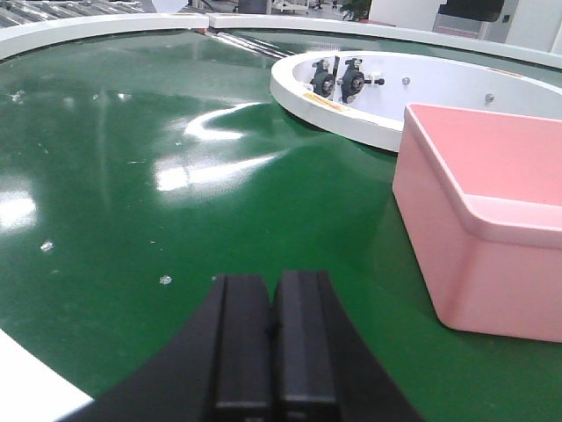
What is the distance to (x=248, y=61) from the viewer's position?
101.2 centimetres

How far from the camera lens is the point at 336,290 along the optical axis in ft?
1.130

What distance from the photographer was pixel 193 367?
7.9 centimetres

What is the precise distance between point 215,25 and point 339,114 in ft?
2.840

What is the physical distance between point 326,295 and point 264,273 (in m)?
0.251

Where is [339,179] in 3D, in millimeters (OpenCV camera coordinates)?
(83, -15, 518)

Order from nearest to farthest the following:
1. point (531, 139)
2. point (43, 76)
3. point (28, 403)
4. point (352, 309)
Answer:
point (28, 403) → point (352, 309) → point (531, 139) → point (43, 76)

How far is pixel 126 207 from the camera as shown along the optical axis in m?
0.414

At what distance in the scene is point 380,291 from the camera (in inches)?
13.75

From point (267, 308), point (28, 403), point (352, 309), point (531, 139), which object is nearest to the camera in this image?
point (267, 308)

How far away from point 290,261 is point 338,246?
54 mm

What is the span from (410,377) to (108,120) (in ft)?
1.629

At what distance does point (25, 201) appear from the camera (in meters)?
0.403

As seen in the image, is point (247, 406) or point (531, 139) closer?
point (247, 406)

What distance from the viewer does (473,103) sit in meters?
1.046

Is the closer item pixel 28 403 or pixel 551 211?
pixel 28 403

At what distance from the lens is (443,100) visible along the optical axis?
1.082 meters

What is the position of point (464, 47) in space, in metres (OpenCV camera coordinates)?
(0.661, -0.495, 1.490)

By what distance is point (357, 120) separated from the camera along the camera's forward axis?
0.601m

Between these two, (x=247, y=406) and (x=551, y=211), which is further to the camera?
(x=551, y=211)

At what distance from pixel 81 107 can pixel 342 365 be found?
64.0cm

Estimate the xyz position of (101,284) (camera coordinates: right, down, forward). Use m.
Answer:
(-0.123, 0.068, 0.321)

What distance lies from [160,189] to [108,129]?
17.7 centimetres
